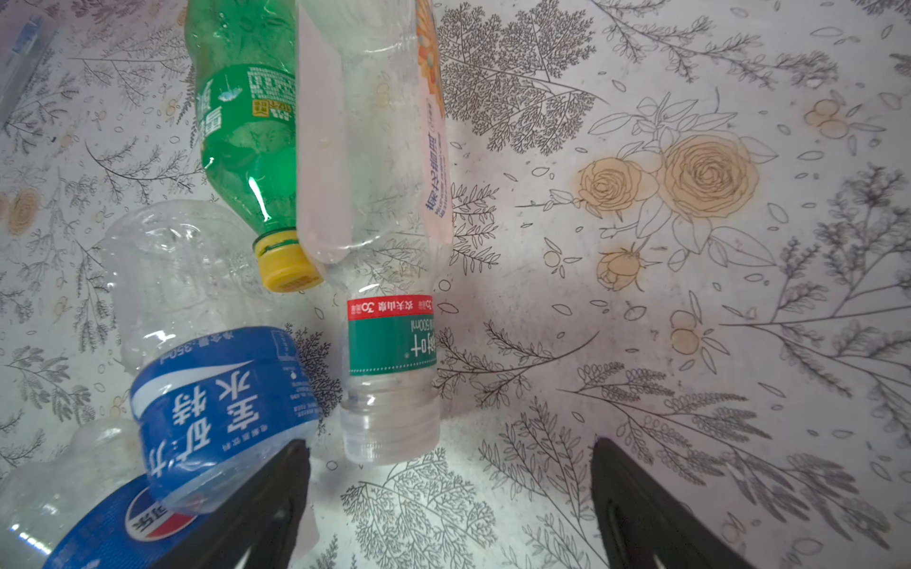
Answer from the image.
> Should someone who says the yellow cap at 289,273 appears right of the gripper in the wrist camera view be corrected?
yes
> If this photo were placed immediately to the right of another photo, would the green bottle at 238,34 be closer to the join than to this photo's outer edge?
yes
> Gripper yanks the yellow cap at 289,273 sideways, camera view: which way does it go, left or right?
right
